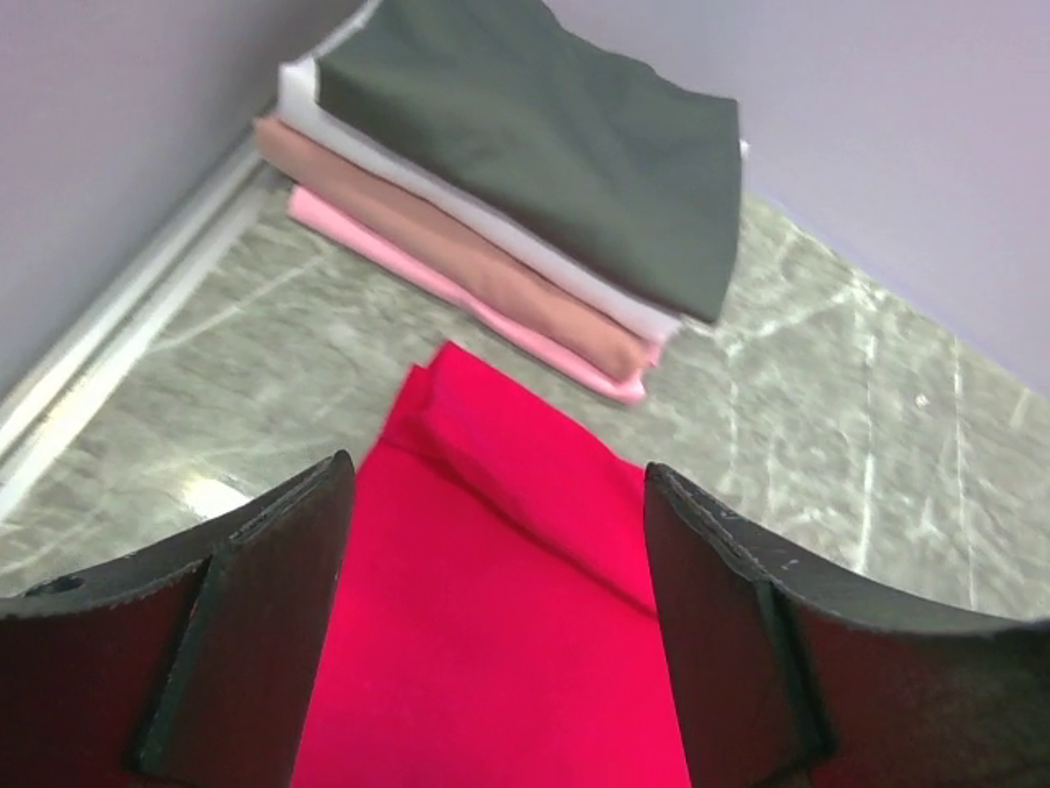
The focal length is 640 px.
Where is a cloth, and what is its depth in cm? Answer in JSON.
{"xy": [307, 209], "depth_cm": 37.7}
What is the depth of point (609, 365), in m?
0.394
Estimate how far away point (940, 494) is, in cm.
51.0
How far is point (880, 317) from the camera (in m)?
0.552
